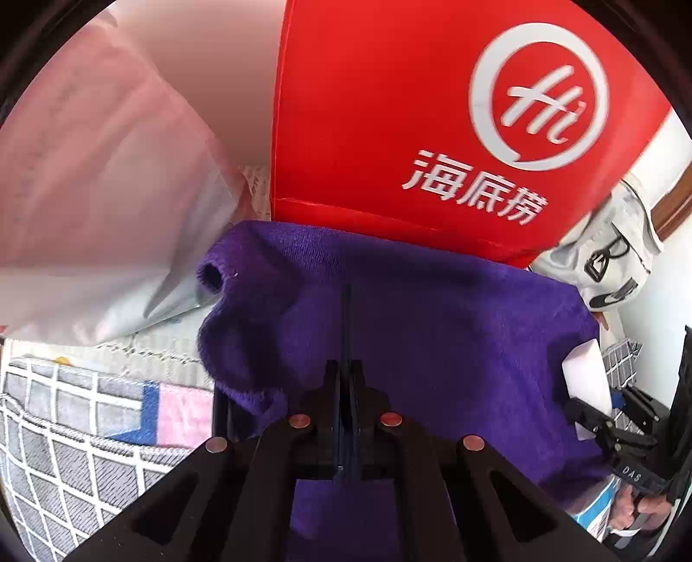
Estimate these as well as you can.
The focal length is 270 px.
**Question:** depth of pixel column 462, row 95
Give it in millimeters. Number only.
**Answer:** 75

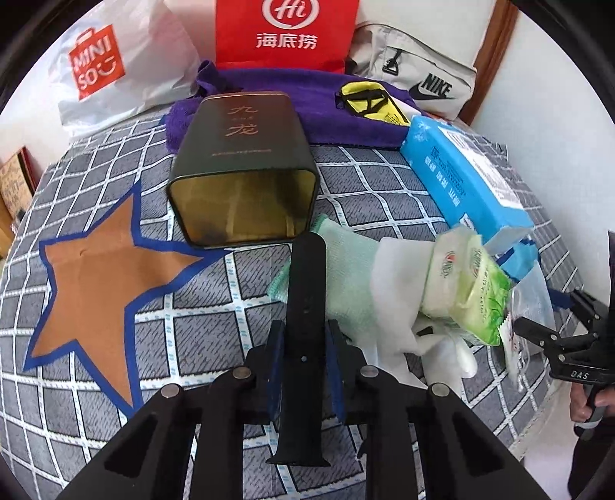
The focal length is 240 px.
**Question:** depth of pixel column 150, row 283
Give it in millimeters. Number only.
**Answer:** 128

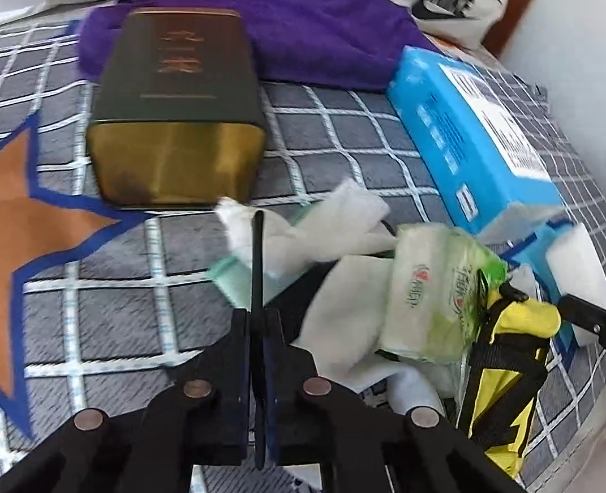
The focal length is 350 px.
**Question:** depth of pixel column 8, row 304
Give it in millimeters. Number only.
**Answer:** 118

